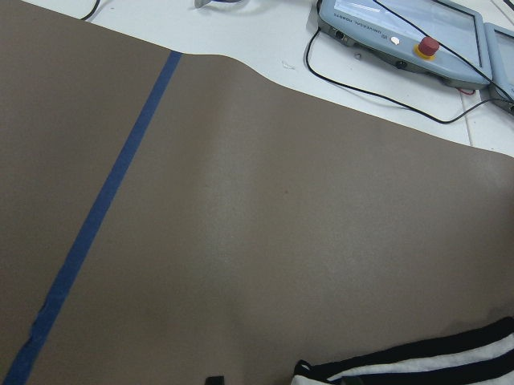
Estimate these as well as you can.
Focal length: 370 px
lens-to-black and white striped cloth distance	10.1 in
